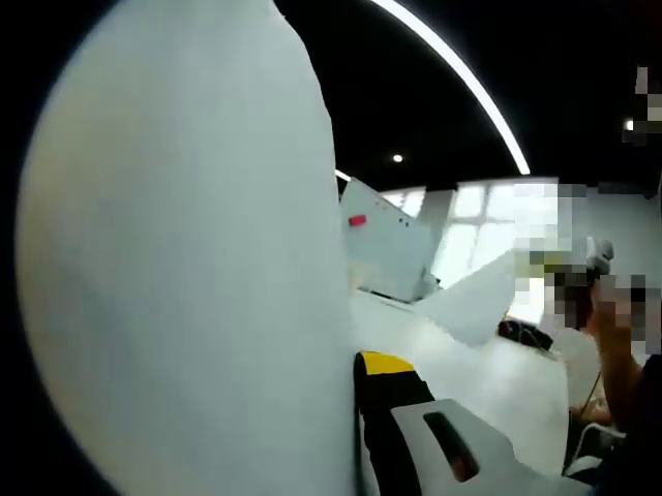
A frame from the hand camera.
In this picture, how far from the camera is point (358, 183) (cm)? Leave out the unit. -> 127.4
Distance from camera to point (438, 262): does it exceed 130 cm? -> Yes
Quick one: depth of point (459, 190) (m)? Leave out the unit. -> 3.070
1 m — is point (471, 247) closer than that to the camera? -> No
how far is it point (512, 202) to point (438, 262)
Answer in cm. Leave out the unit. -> 141.6
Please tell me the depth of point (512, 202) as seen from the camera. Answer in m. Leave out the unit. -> 2.262
